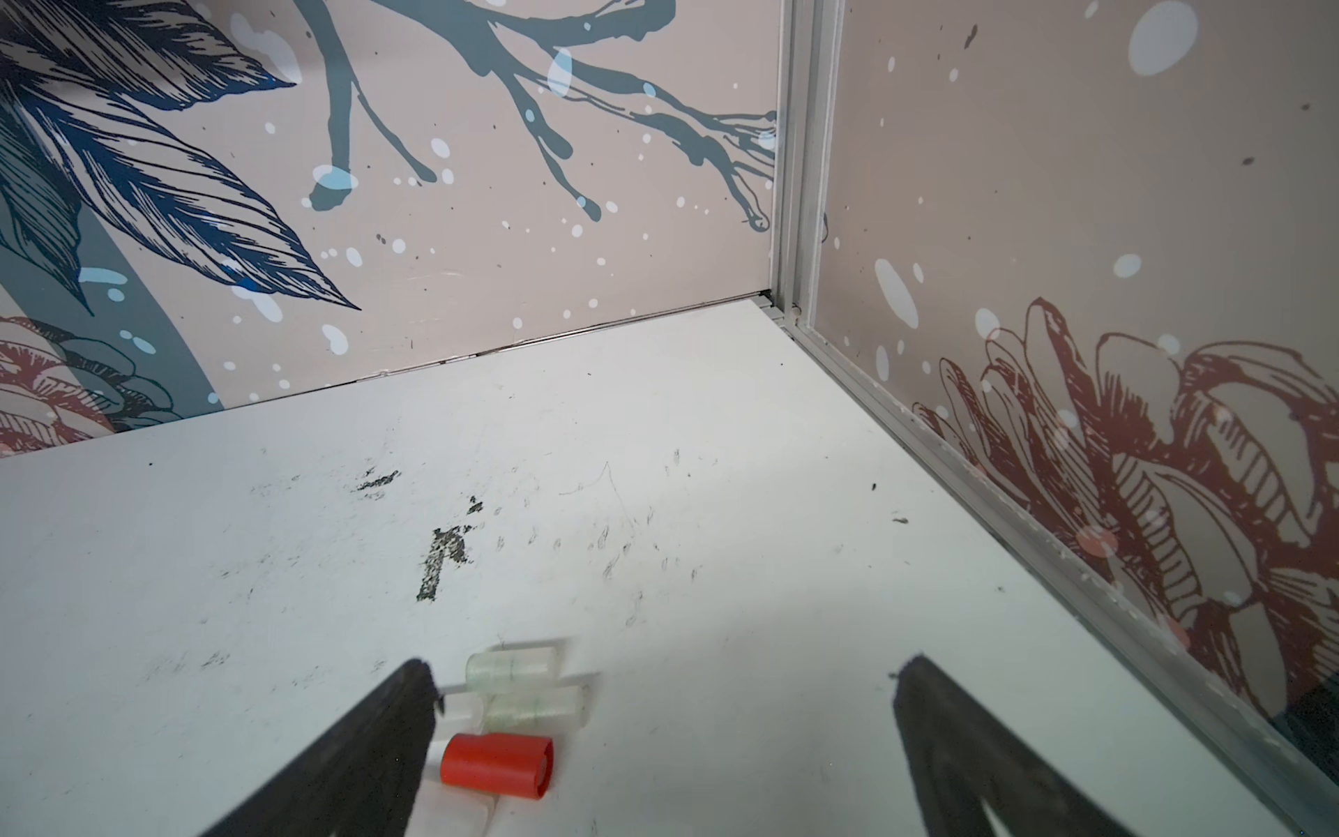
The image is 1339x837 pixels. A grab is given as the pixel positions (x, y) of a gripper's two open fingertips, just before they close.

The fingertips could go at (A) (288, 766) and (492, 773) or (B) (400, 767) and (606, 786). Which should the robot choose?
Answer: B

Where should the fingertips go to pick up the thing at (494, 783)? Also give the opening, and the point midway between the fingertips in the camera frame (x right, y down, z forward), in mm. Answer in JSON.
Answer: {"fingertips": [[399, 766], [611, 774]], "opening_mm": 84, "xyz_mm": [-63, 128, 179]}

